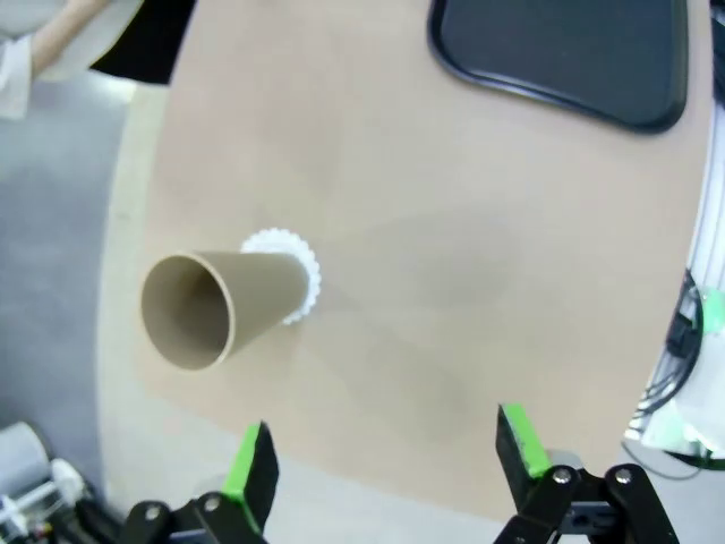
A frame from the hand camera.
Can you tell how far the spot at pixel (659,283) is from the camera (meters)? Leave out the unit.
0.318

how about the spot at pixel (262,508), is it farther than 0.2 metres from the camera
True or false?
False.

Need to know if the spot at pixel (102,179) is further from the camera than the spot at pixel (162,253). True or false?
True.

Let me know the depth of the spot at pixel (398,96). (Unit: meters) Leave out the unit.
0.345

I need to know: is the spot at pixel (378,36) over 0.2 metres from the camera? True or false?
True.

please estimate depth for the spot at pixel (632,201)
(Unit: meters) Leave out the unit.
0.313

